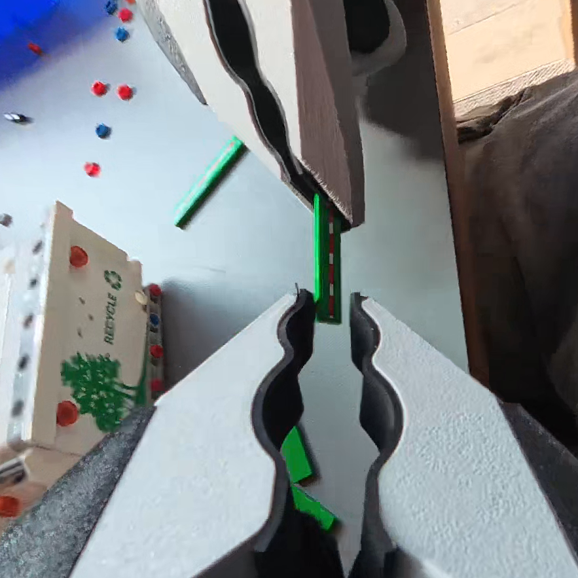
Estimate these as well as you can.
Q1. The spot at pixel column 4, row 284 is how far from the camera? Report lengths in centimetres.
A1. 20.5

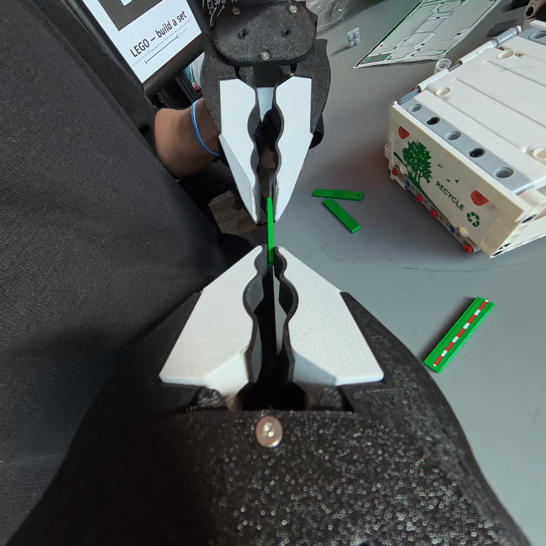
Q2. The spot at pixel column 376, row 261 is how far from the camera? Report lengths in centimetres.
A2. 16.6

